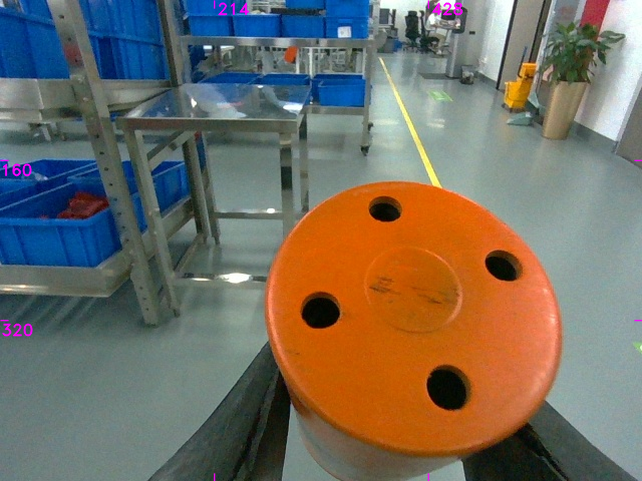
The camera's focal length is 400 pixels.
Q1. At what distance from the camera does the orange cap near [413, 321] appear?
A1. 64 mm

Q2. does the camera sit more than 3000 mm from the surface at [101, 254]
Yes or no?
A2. No

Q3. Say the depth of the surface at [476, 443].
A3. 63 mm

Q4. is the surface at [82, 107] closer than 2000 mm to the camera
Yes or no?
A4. Yes

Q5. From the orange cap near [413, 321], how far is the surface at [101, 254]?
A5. 1436 mm

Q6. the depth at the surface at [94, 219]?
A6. 1233 mm

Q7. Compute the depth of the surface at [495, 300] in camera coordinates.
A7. 64 mm

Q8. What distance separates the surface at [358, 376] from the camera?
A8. 64 mm

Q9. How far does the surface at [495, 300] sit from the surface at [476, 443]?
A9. 22 mm

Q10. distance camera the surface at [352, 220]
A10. 68 mm

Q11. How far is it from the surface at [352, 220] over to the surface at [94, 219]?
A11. 1370 mm

